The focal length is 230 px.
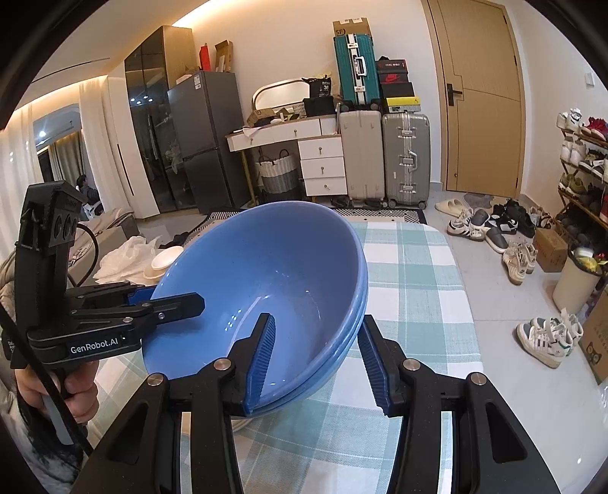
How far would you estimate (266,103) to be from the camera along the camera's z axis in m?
2.00

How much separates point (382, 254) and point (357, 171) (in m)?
1.52

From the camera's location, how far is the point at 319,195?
82.76 inches

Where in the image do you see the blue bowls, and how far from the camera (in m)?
(266,273), 0.237 m

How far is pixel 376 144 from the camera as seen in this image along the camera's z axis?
1.65 m

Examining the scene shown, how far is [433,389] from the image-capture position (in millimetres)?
62

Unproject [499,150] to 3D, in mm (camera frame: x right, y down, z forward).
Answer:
(1983, -1204, 1676)

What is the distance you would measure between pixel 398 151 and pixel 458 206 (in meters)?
0.72

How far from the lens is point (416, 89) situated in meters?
1.64

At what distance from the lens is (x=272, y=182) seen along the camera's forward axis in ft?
6.95

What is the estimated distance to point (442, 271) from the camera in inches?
18.20

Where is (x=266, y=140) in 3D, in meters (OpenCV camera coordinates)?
(-0.424, -1.110, 1.863)

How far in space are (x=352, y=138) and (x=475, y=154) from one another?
140.5cm

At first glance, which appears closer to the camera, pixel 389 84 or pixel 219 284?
pixel 219 284

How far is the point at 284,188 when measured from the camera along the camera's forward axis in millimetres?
2163

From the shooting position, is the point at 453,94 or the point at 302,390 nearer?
the point at 302,390

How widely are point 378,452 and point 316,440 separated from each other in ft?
0.27

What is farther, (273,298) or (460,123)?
(460,123)
